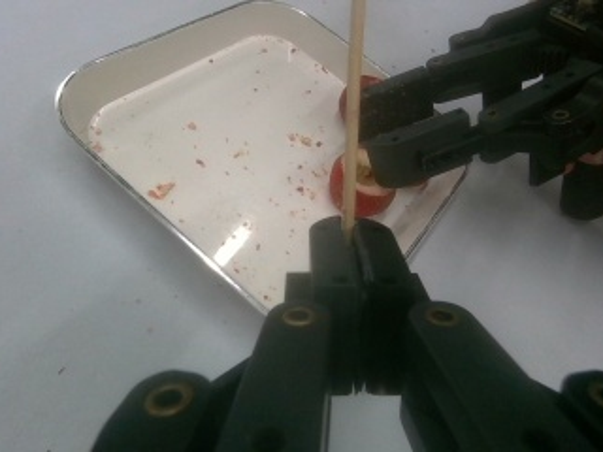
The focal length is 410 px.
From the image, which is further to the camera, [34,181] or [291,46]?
[291,46]

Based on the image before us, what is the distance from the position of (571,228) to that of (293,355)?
0.23 metres

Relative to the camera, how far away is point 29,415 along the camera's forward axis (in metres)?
0.12

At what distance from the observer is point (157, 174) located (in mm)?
170

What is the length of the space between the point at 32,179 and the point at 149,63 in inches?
2.91

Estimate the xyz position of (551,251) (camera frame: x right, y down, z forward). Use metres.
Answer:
(0.135, 0.014, 0.218)

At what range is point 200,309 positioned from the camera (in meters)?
0.15

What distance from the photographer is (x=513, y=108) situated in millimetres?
151

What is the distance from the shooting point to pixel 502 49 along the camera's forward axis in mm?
181

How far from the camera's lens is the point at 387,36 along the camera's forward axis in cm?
28.0

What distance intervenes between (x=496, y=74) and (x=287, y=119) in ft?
0.33

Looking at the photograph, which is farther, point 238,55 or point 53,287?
point 238,55

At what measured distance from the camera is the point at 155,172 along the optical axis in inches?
6.69

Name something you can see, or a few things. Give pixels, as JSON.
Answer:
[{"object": "thin wooden skewer", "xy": [355, 113]}]

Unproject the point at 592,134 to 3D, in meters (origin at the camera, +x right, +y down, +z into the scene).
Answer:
(0.109, -0.034, 0.150)

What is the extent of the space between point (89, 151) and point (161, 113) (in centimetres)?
4.8

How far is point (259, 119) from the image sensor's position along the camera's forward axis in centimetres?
20.1

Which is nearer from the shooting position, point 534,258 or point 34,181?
point 34,181
